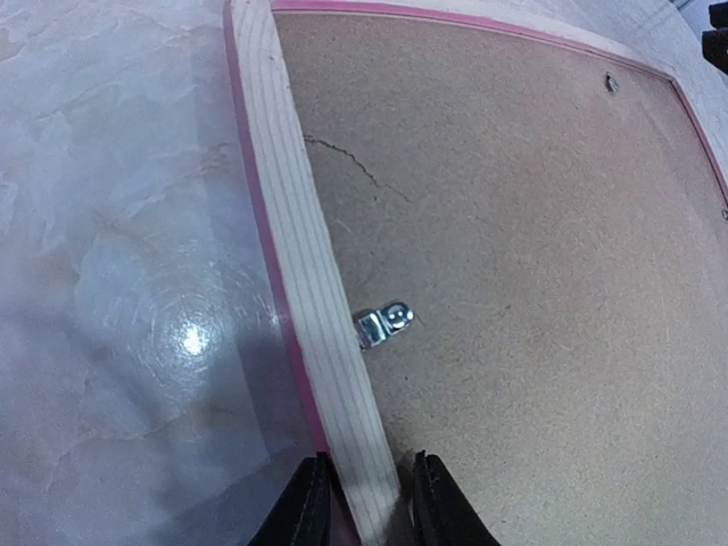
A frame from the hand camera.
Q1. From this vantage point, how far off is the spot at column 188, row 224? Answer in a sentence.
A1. From the look of it, the spot at column 188, row 224 is 106 mm from the camera.

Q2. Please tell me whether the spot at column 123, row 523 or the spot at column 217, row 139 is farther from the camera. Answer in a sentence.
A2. Of the two, the spot at column 123, row 523 and the spot at column 217, row 139, the farther is the spot at column 217, row 139.

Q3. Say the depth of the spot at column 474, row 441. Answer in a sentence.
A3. The distance between the lens and the spot at column 474, row 441 is 109 mm.

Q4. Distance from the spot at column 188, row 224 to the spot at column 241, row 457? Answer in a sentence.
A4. The straight-line distance between the spot at column 241, row 457 and the spot at column 188, row 224 is 66 mm.

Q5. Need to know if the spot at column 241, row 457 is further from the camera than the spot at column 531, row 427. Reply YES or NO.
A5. NO.

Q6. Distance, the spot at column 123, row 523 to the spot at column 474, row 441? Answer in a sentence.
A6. The spot at column 123, row 523 and the spot at column 474, row 441 are 104 mm apart.

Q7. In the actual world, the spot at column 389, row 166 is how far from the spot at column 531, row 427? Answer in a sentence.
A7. Between the spot at column 389, row 166 and the spot at column 531, row 427, the distance is 96 mm.

